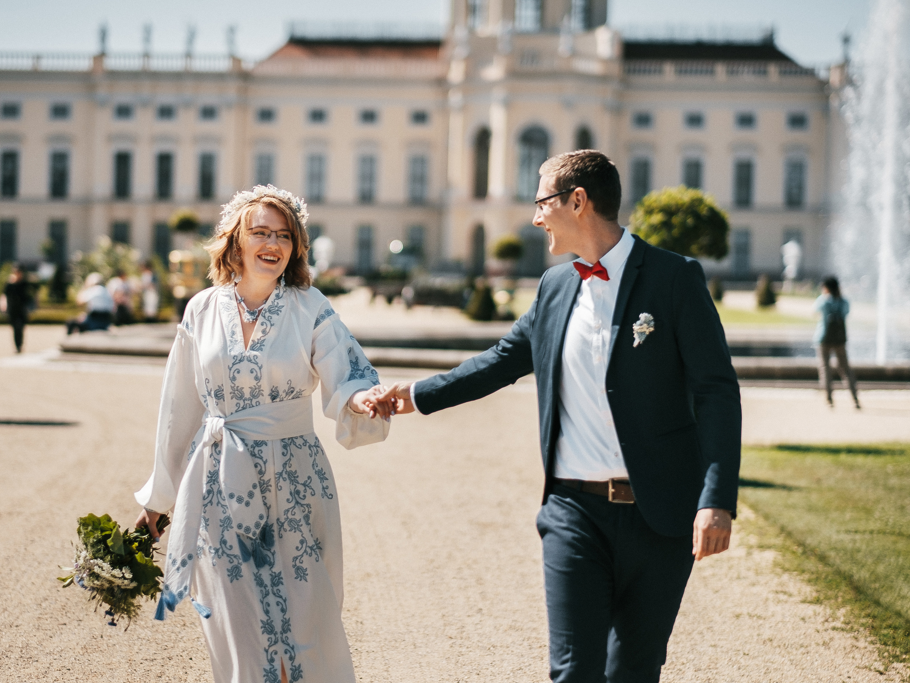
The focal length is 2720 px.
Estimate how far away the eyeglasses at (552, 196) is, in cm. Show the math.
Endpoints: (533, 203), (575, 188)
Real span ≈ 11.0 cm
Span in pixels = √((575 - 533)² + (203 - 188)²) = 45 px
Depth = focal length · real span / span in pixels = 2720 · 11.0 / 45 = 664.9 cm
